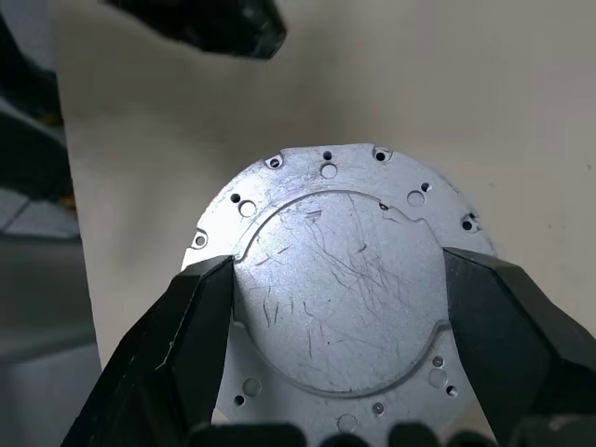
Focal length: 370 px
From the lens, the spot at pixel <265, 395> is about 3.6 inches away.
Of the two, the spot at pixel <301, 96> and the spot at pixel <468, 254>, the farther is the spot at pixel <301, 96>.
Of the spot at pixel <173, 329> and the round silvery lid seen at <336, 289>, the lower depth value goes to the spot at pixel <173, 329>.
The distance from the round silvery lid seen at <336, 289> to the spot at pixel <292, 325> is 0.6 inches.
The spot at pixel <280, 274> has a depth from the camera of 3.8 inches.
